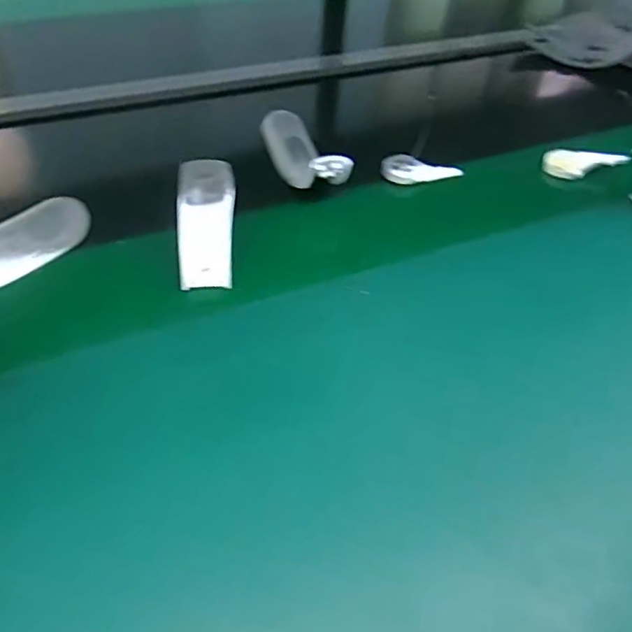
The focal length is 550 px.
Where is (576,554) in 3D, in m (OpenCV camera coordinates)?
(0.268, 0.246, 0.568)

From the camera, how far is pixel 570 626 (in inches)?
21.81

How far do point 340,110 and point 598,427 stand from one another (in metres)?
1.098

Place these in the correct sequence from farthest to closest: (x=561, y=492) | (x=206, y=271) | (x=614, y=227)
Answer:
(x=614, y=227) → (x=561, y=492) → (x=206, y=271)

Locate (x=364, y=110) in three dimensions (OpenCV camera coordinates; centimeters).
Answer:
(12.2, -51.8, 138.8)

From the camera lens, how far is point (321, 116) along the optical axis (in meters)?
1.455

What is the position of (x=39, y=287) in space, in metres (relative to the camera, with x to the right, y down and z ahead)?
(-0.253, -0.026, 0.504)

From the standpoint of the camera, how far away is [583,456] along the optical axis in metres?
0.574

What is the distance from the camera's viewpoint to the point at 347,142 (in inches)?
56.74

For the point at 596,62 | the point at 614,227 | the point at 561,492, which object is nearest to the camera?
the point at 561,492

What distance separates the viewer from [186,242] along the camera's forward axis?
1.697ft

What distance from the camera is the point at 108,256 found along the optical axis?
550mm

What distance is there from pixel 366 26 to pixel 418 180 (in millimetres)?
780

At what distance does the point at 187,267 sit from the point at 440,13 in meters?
1.056

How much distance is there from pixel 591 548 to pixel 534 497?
70mm

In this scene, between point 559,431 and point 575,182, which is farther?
point 575,182

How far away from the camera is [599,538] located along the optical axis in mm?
557

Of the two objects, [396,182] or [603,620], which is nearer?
[603,620]

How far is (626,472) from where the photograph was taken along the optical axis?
1.776 ft

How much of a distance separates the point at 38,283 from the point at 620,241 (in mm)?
623

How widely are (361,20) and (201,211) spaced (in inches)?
37.14

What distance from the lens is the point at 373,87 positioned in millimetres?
1342
